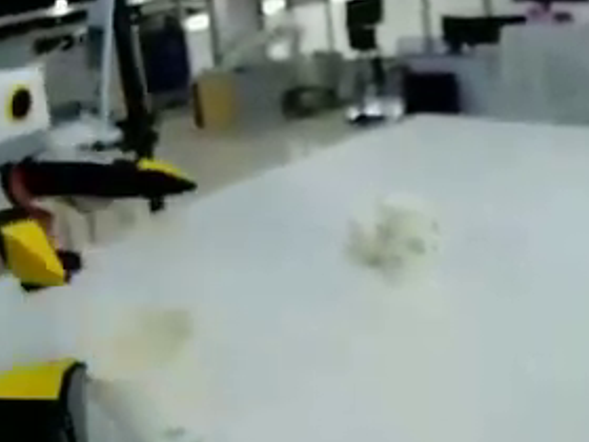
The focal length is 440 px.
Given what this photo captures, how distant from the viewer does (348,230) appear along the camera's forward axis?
0.587 m

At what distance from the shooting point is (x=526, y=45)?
3.283 ft

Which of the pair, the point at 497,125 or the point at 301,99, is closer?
the point at 497,125

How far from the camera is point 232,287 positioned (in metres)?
0.490

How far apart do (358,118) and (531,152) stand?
4688 mm

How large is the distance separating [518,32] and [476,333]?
3.279 feet

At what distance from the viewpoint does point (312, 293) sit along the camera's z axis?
0.454 meters

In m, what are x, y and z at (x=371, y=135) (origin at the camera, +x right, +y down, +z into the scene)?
(0.191, -0.212, 1.088)

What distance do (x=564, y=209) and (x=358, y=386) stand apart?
40.3 cm

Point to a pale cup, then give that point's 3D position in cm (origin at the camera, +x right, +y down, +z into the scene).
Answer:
[394,228], at (9.6, 0.8, 42.4)

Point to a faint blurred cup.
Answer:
(148, 346)

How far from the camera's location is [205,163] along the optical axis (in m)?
4.458

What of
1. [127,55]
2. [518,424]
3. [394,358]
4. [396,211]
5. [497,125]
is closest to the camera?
[518,424]

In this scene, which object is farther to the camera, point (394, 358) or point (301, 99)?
point (301, 99)

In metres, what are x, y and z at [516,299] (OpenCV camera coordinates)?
(0.205, 0.078, 0.378)

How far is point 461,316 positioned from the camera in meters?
0.374

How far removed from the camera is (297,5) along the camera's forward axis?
220.75 inches

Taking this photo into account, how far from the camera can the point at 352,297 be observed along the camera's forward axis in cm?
43.6

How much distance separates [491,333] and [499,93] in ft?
3.105
